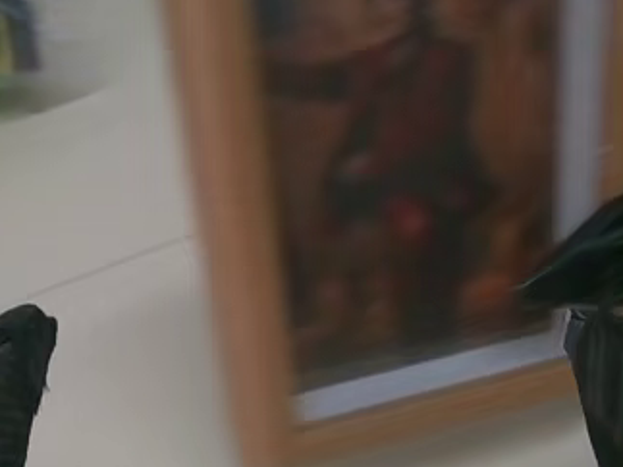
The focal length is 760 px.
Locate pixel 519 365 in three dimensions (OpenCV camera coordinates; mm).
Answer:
(55, 35, 206)

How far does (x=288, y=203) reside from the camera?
17.6cm

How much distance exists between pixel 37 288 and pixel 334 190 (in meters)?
0.173

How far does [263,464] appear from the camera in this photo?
192mm

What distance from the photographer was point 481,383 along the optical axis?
0.202 meters

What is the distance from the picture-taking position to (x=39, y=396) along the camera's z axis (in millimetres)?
96

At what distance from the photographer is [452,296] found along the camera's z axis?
0.200 m

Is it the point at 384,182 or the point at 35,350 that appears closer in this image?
the point at 35,350

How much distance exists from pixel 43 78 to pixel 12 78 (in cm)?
4.2

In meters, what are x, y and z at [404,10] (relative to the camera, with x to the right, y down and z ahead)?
(0.020, -0.048, 0.170)

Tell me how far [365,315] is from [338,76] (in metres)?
0.061

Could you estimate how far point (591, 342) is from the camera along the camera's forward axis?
0.324ft

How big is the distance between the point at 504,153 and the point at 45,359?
0.128 metres

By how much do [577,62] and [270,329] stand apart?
0.313 feet

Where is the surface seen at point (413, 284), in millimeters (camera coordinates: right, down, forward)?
(25, 13, 195)

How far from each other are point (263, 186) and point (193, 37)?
35 millimetres

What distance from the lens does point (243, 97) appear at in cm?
16.0

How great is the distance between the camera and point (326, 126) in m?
0.173

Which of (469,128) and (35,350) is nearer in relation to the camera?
(35,350)

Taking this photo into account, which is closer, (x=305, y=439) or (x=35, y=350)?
(x=35, y=350)

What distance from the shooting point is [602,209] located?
19.6 cm
